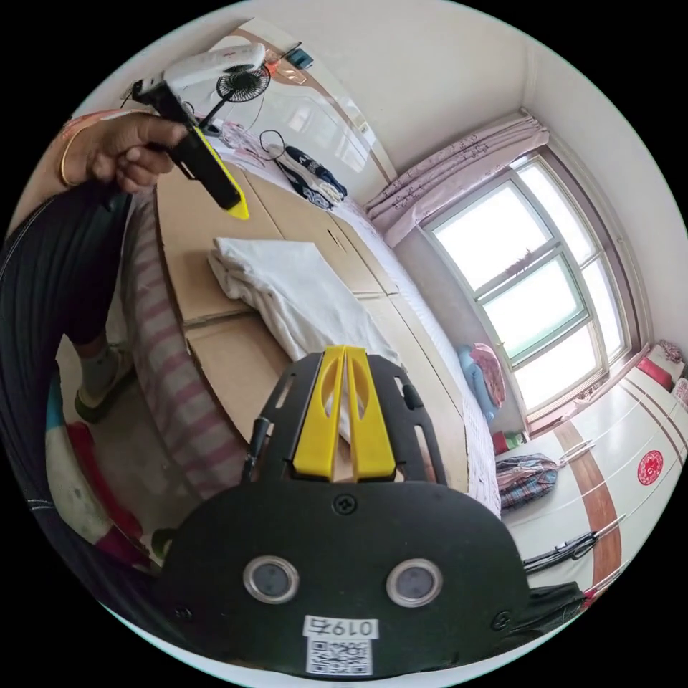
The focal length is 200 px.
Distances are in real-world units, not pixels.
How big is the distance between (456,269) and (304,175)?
93.88 inches

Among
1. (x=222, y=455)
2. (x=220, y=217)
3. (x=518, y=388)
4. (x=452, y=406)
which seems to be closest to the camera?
(x=222, y=455)

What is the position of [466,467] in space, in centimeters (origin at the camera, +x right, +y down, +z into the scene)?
(48.6, 47.3, 64.1)

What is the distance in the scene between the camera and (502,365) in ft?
7.426

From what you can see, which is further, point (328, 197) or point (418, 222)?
point (418, 222)

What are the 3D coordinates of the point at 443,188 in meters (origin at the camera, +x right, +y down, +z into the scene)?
(1.217, -1.971, 1.831)

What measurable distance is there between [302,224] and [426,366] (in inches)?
30.15

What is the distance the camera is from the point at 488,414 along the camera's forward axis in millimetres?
1824

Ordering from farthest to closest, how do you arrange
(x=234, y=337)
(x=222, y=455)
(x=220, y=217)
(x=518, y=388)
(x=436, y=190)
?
(x=518, y=388) → (x=436, y=190) → (x=220, y=217) → (x=234, y=337) → (x=222, y=455)

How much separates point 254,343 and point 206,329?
2.83 inches

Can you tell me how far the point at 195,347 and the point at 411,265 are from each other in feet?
9.115

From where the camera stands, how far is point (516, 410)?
2242 mm

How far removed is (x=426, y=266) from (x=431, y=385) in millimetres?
2209

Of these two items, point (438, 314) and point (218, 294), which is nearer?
point (218, 294)

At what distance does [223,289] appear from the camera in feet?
0.873

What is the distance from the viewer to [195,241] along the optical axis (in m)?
0.257

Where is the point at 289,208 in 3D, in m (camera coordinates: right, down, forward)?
(-0.199, -0.508, 0.615)

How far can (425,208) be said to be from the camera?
6.719ft

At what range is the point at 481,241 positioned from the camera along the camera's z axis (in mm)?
2205

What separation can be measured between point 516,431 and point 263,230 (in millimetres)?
3700

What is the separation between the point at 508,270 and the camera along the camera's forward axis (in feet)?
6.973

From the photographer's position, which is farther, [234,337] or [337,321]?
[337,321]

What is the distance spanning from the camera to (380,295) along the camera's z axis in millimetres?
882
